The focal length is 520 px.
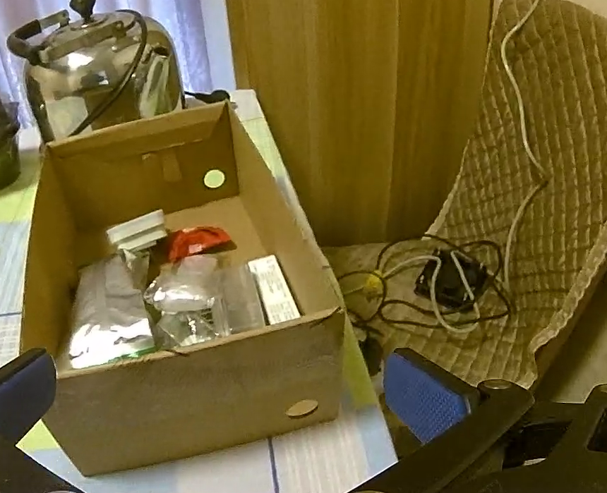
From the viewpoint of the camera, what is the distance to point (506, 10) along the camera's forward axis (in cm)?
76.1

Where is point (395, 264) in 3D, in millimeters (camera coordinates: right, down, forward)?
(175, 35, 991)

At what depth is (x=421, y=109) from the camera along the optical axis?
0.992 m

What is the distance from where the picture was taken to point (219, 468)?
0.373m

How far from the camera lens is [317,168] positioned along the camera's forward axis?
101.9 centimetres

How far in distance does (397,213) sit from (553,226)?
1.478ft

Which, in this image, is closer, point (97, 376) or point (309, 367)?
point (97, 376)

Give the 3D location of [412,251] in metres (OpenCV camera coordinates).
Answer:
(0.213, 0.010, 1.016)

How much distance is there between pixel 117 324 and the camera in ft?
1.286

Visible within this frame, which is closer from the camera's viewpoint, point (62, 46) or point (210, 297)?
point (210, 297)

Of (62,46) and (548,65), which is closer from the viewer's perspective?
(62,46)

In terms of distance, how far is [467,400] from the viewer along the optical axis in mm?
93

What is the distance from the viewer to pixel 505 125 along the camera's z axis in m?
0.825

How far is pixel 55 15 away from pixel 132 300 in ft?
1.599

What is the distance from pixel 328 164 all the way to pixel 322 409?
0.692 meters

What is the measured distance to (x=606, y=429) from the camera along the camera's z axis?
0.263 ft

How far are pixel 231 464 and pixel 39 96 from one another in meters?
0.530

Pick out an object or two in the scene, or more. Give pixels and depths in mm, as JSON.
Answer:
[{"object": "steel kettle", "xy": [104, 77], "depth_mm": 600}, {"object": "open cardboard box", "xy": [181, 401], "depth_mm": 330}, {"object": "red sachet", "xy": [195, 242], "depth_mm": 551}, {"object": "white flat box", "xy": [139, 232], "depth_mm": 520}, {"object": "quilted chair", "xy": [562, 175], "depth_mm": 698}]
